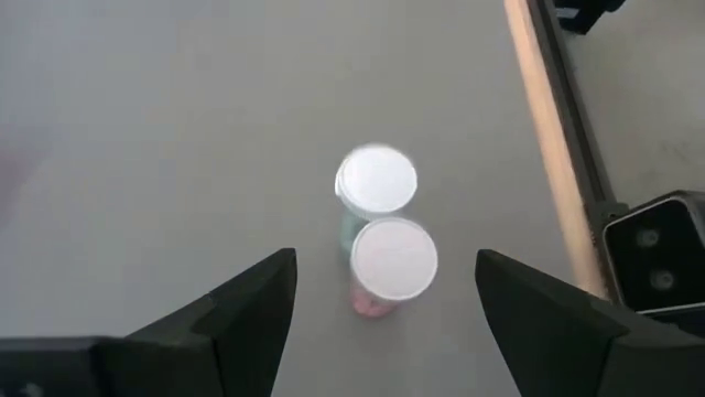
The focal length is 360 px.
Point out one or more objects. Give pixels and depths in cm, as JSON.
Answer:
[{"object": "pink bottle", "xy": [392, 266], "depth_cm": 10.5}]

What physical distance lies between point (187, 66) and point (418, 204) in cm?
15.3

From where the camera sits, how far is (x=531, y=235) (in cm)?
18.2

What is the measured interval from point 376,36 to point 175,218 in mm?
162

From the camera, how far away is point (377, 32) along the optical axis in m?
0.230

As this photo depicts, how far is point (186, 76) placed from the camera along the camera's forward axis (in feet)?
0.663

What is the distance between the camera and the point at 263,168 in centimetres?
18.3

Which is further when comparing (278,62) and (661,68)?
(661,68)

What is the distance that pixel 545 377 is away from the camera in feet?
0.243

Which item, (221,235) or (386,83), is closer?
(221,235)

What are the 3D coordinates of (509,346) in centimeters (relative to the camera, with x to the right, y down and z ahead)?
(3.8, 3.6, 8.8)

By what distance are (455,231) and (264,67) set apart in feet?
0.469

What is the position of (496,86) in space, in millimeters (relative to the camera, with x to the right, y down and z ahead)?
(88, -72, 221)

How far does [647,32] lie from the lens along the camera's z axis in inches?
47.86

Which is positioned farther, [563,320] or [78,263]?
[78,263]

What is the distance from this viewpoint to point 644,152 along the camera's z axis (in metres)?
0.980

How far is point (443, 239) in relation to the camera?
176 mm

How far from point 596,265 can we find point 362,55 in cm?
17.4
